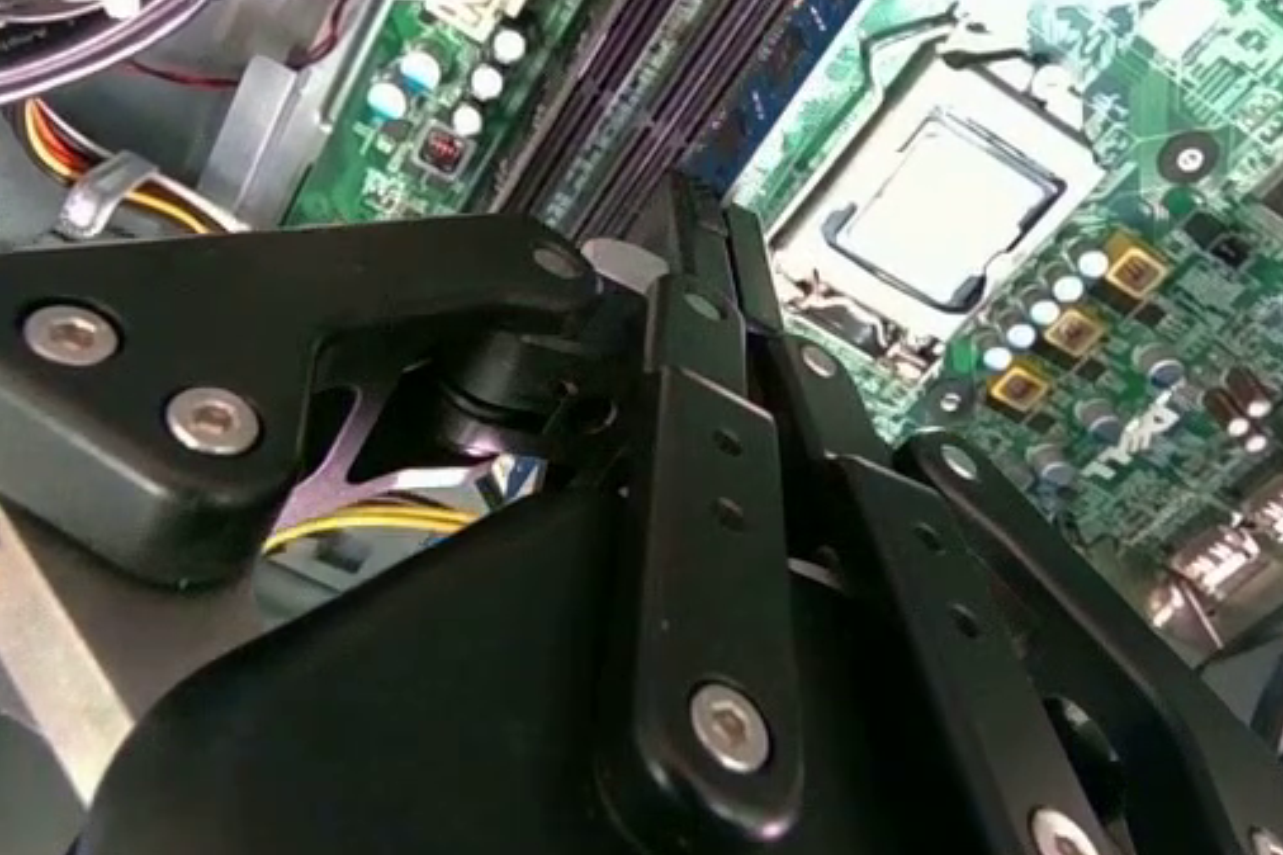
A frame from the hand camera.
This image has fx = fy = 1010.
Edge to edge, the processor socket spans 5.5 cm.
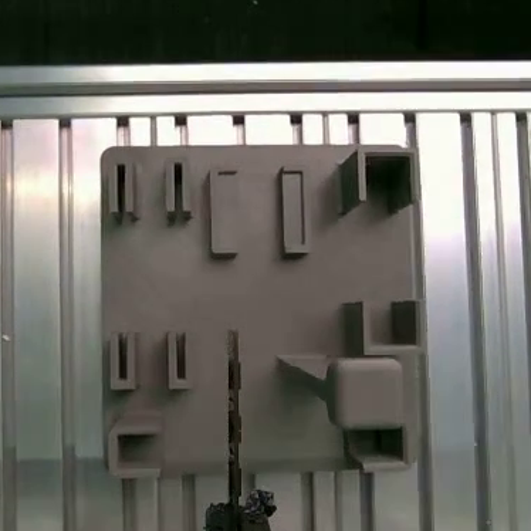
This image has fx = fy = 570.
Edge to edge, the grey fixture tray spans 19.9 cm.
